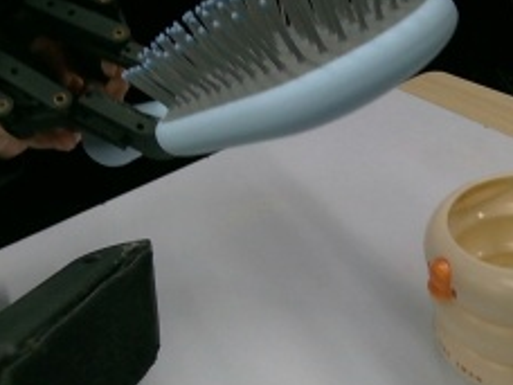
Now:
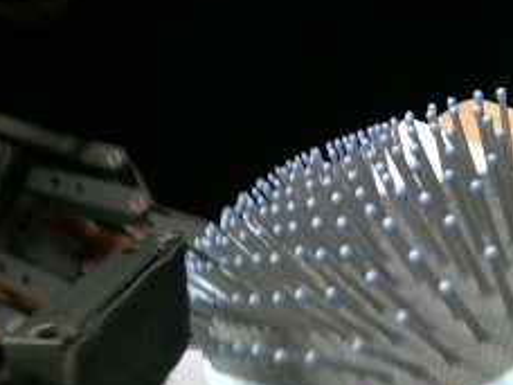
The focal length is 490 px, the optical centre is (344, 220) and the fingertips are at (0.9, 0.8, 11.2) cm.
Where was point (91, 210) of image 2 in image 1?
[77, 31]
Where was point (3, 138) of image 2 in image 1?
out of view
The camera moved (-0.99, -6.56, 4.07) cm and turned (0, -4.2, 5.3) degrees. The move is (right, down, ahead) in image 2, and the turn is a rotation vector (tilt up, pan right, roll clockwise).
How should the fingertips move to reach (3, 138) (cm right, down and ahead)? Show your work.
In image 1: out of view, so can't triangulate
Depth by eye ≈ 18.7 cm
Right of the camera ≈ -13.2 cm
Down from the camera ≈ -3.2 cm
Offset = (right, down, depth) - fingertips = (-13.2, -3.2, 18.7) - (0.9, 0.8, 11.2) = (-14.1, -4.0, 7.5) cm
Is that point where the fingertips would close? no
